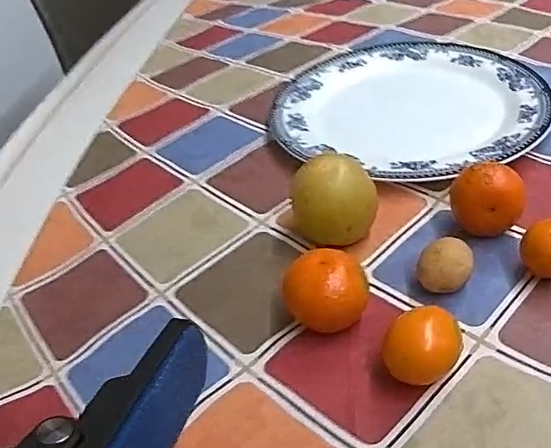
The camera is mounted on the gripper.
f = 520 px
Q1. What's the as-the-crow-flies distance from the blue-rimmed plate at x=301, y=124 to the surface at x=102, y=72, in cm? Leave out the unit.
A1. 33.0

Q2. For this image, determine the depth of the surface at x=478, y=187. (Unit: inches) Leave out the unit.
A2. 9.8

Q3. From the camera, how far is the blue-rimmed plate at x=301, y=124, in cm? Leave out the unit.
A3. 38.0

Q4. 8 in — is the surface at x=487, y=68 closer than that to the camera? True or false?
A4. False

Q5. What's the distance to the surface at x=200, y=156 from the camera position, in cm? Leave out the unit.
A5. 39.2

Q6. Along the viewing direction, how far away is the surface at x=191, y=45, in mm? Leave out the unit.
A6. 603

